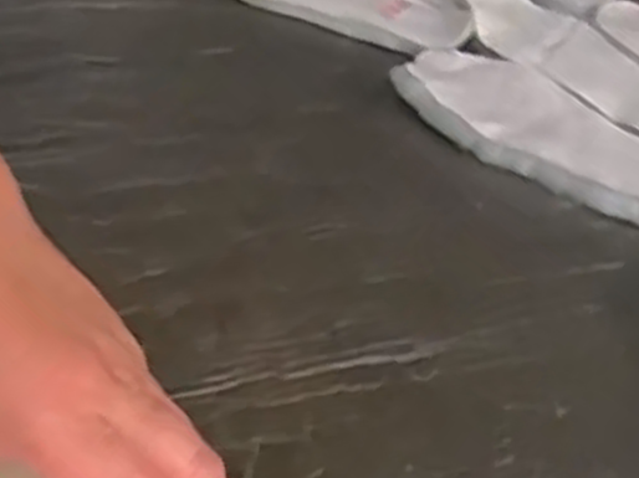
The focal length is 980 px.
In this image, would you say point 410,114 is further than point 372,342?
Yes

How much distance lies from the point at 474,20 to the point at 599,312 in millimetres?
294

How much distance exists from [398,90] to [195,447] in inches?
15.34

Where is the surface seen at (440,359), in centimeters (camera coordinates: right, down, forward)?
(5.9, 5.8, 47.9)

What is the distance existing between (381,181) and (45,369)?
12.88 inches

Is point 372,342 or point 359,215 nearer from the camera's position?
point 372,342

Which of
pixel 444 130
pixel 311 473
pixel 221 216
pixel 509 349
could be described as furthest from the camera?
pixel 444 130

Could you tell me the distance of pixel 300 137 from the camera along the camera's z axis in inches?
25.27

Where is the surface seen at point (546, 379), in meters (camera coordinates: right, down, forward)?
(0.110, 0.068, 0.475)

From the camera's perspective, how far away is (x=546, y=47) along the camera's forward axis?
2.313 ft

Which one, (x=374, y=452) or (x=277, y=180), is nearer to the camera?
(x=374, y=452)

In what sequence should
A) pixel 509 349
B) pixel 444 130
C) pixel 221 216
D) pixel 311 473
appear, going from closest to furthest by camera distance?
pixel 311 473, pixel 509 349, pixel 221 216, pixel 444 130

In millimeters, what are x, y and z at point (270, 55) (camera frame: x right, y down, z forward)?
(-36, -136, 723)

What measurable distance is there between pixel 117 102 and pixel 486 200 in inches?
10.36

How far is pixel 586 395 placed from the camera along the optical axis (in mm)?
469

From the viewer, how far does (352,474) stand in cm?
42.7

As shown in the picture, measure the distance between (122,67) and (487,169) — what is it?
0.896ft

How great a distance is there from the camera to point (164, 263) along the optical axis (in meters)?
0.528

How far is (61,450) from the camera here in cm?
30.1

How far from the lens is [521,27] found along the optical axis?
72.3 centimetres

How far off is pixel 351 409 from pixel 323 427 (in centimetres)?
1.7

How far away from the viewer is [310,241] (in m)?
0.549

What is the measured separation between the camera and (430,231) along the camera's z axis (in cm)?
56.7
